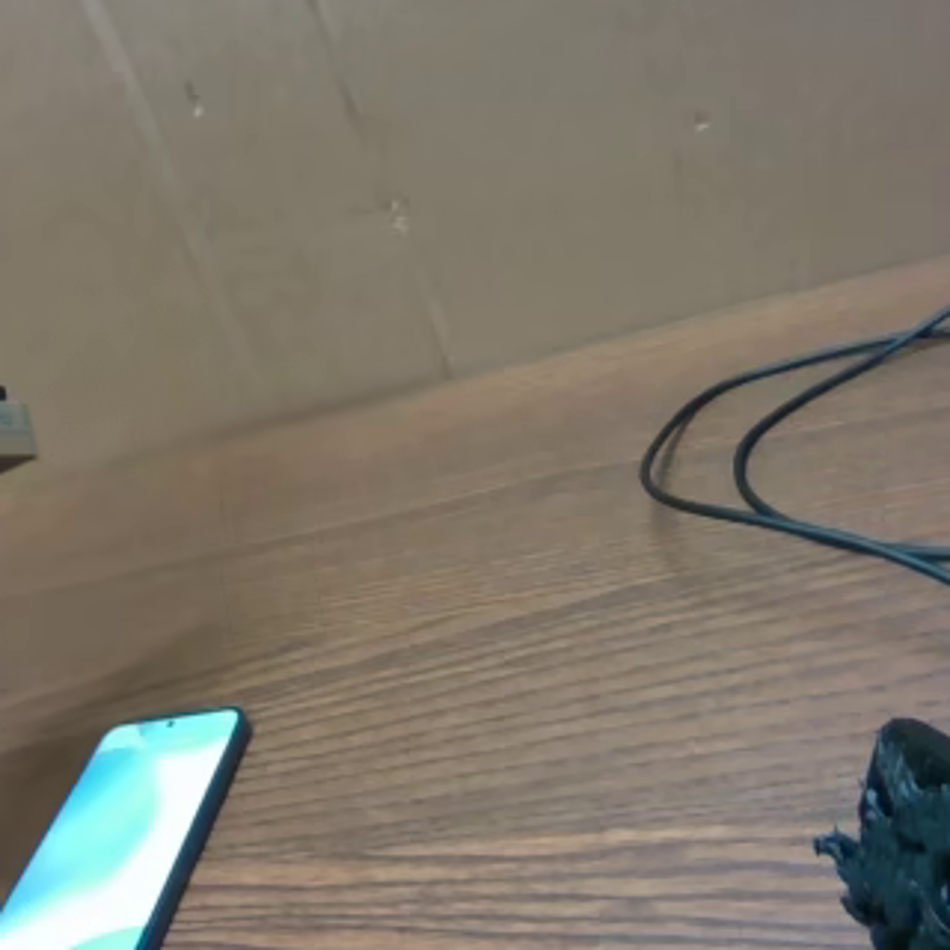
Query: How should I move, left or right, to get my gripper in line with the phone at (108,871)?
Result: Left
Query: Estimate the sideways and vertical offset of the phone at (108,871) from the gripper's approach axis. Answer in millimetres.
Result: Left by 110 mm; down by 232 mm
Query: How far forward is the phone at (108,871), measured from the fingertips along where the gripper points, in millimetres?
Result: Around 180 mm
